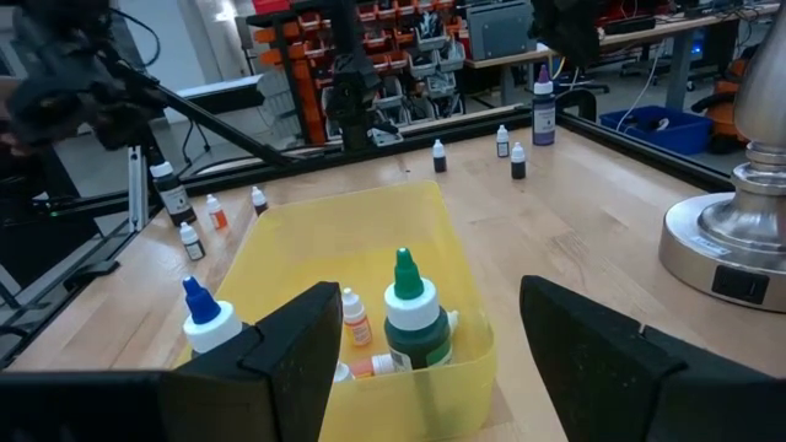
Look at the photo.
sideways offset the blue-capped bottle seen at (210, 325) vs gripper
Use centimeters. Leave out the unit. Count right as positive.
-10.8
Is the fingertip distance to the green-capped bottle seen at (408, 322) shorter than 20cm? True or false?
True.
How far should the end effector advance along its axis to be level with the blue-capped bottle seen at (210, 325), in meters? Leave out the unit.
0.081
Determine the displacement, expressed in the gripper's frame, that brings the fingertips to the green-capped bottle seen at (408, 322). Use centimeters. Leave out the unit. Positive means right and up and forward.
[-0.4, -5.8, 6.9]
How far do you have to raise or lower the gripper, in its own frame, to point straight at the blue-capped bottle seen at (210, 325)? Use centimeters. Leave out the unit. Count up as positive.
-6.8
